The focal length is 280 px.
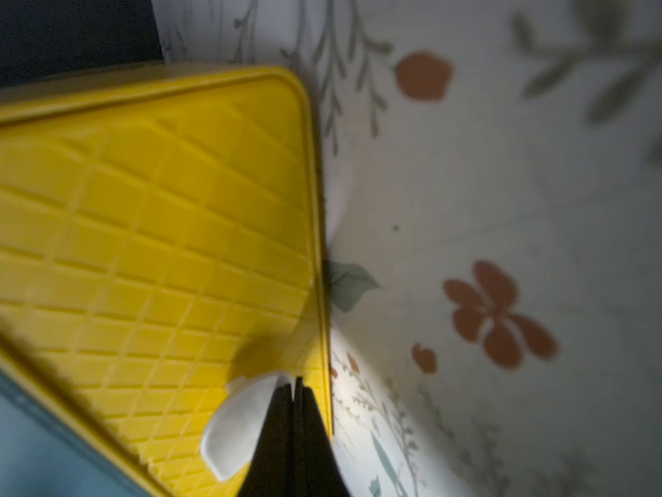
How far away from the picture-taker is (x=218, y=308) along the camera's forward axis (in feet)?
0.234

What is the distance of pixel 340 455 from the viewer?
0.167m

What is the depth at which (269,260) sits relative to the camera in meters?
0.074

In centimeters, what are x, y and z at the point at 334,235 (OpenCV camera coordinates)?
(0.0, -0.4, 7.9)

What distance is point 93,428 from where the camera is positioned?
6.3 cm

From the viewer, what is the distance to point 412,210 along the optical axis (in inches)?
2.06

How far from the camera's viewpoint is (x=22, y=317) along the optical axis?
4.5 cm

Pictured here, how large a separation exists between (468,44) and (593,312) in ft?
0.107

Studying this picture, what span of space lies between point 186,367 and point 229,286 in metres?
0.026

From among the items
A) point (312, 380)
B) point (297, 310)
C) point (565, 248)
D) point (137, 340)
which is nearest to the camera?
point (565, 248)

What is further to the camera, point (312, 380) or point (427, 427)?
point (312, 380)

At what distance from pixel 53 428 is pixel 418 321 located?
8.4cm

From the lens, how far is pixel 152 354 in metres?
0.065

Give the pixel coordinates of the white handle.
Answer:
(237,425)

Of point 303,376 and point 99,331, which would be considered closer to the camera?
point 99,331

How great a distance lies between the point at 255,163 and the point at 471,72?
42mm

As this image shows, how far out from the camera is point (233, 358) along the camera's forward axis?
8.2 centimetres

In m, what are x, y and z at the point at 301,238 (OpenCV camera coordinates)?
(-0.009, -0.003, 0.078)
